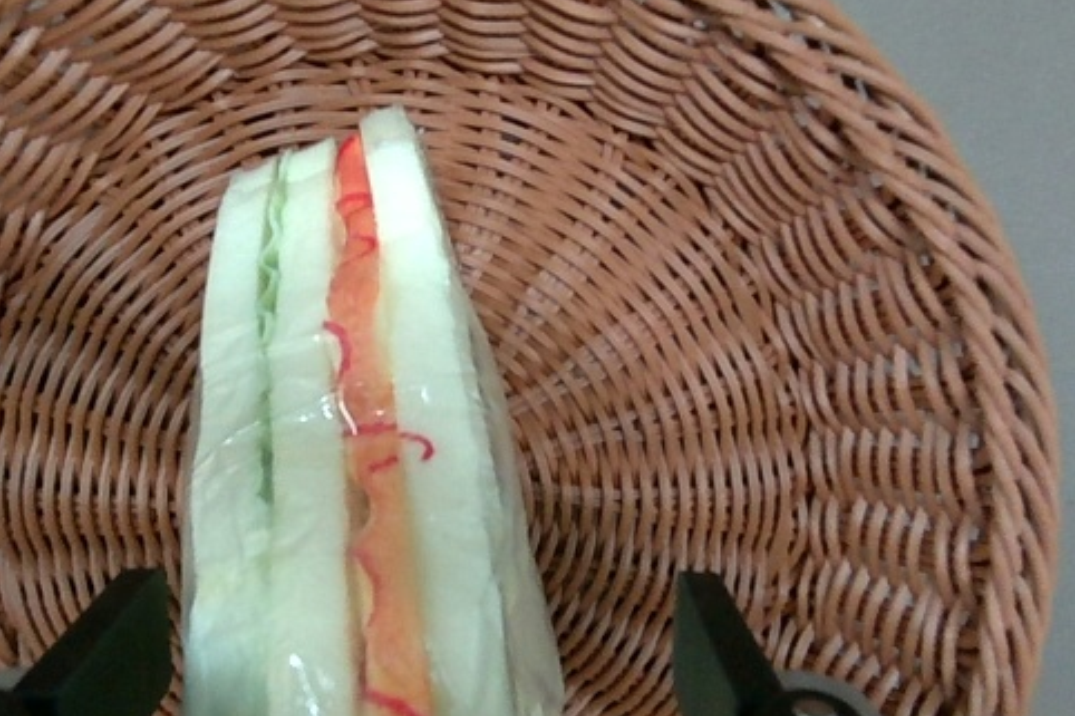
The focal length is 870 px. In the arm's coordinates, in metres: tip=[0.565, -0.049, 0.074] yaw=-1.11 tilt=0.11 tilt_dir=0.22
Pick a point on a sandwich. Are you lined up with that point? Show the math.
Sandwich: pixel (357, 500)
Going straight down, the gripper lands at: (428, 587)
Offset right in the picture ≈ -0.009 m
Offset up in the picture ≈ 0.025 m
Picture right, in the arm's axes = (cos(yaw), sin(yaw)) = (cos(-1.11), sin(-1.11)) = (0.445, -0.896)
Picture up, in the arm's axes = (-sin(yaw), cos(yaw)) = (0.896, 0.445)
Move = offset right × picture right + offset up × picture up = -0.009 × (0.445, -0.896) + 0.025 × (0.896, 0.445) = (0.018, 0.019) m
New position = tip + move = (0.565, -0.049) + (0.018, 0.019) = (0.583, -0.030) m
Length of the move = √(0.018² + 0.019²) = 0.026 m
Lined up (within 0.02 m)? 0.026 ≥ 0.02, so no
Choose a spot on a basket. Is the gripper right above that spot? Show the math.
Basket: pixel (752, 210)
Going straight down, the gripper lands at: (428, 587)
Offset right in the picture ≈ 0.079 m
Offset up in the picture ≈ 0.073 m
Picture right, in the arm's axes = (cos(yaw), sin(yaw)) = (cos(-1.11), sin(-1.11)) = (0.445, -0.896)
Picture up, in the arm's axes = (-sin(yaw), cos(yaw)) = (0.896, 0.445)
Move = offset right × picture right + offset up × picture up = 0.079 × (0.445, -0.896) + 0.073 × (0.896, 0.445) = (0.101, -0.038) m
New position = tip + move = (0.565, -0.049) + (0.101, -0.038) = (0.666, -0.087) m
Length of the move = √(0.101² + (-0.038)²) = 0.108 m
Lined up (within 0.02 m)? 0.108 ≥ 0.02, so no
